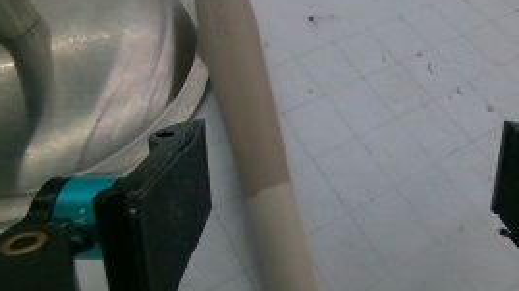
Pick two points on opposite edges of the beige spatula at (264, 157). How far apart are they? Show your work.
Real size ≈ 1.8 cm
Edges: (235, 164), (284, 153)
Size in pixels = √((284 - 235)² + (164 - 153)²) = 50 px
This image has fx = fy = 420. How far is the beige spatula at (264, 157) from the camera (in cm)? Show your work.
Distance from the camera = focal length · real size / size in pixels = 420 · 1.8 / 50 = 15.1 cm
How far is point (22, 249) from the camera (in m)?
0.061
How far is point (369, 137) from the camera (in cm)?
16.1
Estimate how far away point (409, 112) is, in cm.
17.0
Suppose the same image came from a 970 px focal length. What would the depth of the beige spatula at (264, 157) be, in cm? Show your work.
Distance from the camera = focal length · real size / size in pixels = 970 · 1.8 / 50 = 34.9 cm
